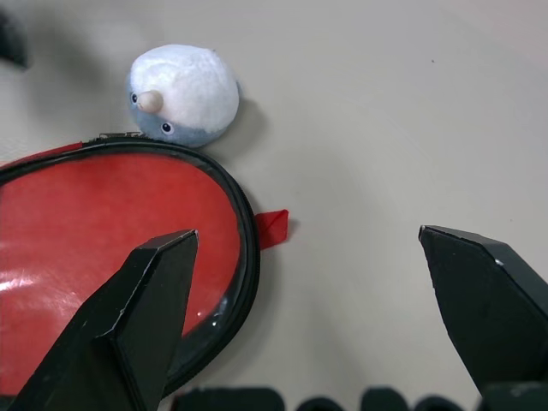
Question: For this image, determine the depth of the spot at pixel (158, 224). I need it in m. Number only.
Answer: 0.210

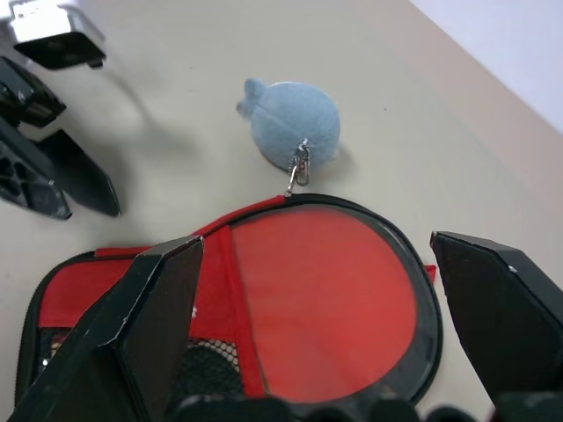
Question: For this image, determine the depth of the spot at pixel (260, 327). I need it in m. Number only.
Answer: 0.222

